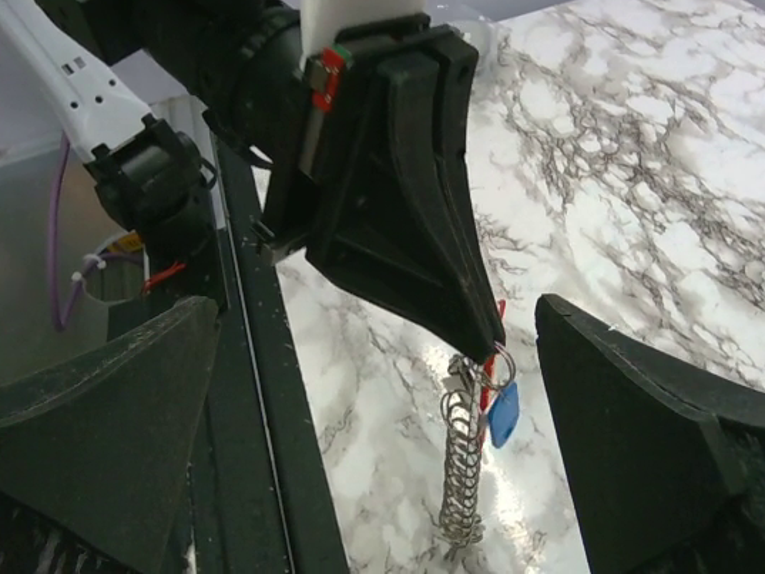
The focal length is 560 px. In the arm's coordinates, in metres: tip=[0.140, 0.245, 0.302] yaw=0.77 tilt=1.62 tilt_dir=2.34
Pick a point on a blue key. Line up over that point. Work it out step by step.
Blue key: at (503, 410)
Where the gripper would land: (433, 570)
Gap right in the picture ≈ 0.042 m
Gap up in the picture ≈ 0.023 m
Picture right, in the arm's axes = (cos(yaw), sin(yaw)) = (cos(0.77), sin(0.77)) = (0.718, 0.696)
Picture up, in the arm's axes = (-sin(yaw), cos(yaw)) = (-0.696, 0.718)
Move = gap right · picture right + gap up · picture up = 0.042 · (0.718, 0.696) + 0.023 · (-0.696, 0.718) = (0.014, 0.046) m
Goal = tip + move = (0.140, 0.245) + (0.014, 0.046) = (0.154, 0.291) m
Distance to move = √(0.014² + 0.046²) = 0.048 m
Lined up before the move (within 0.02 m)? 0.048 ≥ 0.02, so no
